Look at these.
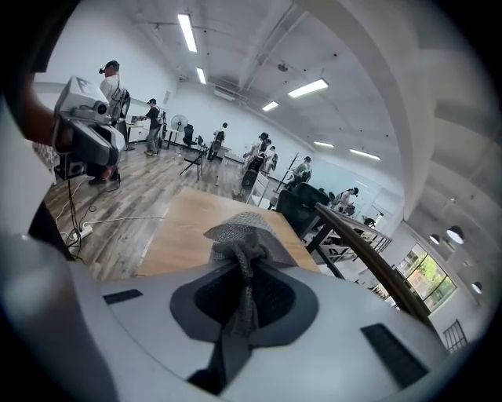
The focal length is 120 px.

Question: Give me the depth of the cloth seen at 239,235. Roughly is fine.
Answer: 0.1 metres.

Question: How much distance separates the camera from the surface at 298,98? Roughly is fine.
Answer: 3.4 metres.

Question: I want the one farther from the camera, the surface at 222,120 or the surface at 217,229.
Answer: The surface at 222,120.

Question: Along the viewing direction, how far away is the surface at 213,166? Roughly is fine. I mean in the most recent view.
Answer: 4.2 metres.

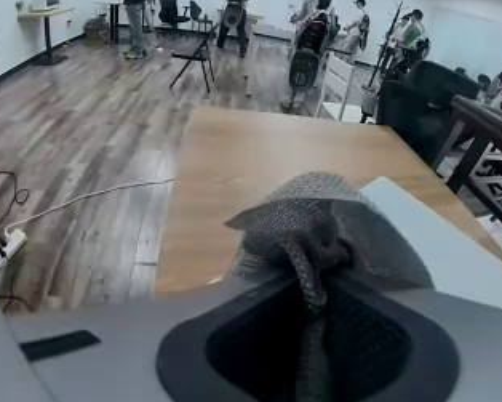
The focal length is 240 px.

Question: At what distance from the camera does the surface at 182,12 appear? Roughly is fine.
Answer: 4.4 metres.

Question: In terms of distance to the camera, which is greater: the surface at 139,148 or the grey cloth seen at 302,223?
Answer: The surface at 139,148.

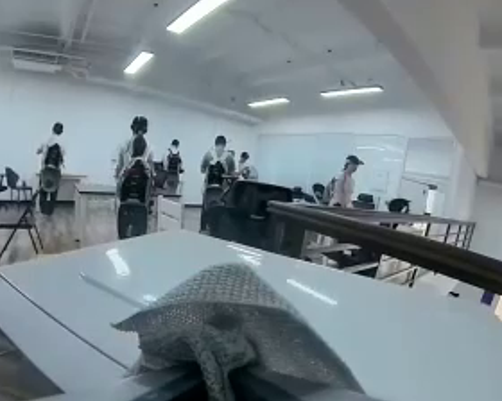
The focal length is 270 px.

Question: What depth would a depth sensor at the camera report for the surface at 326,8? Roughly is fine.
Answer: 3.6 metres.

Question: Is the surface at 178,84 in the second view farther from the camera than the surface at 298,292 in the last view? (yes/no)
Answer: Yes.

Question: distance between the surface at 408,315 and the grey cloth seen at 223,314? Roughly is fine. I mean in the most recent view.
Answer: 0.2 metres.

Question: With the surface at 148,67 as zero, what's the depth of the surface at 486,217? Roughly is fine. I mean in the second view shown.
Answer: -1.6 metres.

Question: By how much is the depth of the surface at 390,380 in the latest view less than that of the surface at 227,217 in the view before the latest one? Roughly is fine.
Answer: 0.4 metres.

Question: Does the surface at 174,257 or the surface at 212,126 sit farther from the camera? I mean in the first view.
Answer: The surface at 212,126.

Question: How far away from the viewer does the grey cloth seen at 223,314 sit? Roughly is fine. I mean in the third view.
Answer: 0.1 metres.

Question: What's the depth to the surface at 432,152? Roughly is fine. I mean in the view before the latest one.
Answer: 0.8 metres.

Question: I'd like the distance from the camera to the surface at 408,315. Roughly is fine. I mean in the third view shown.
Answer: 0.2 metres.

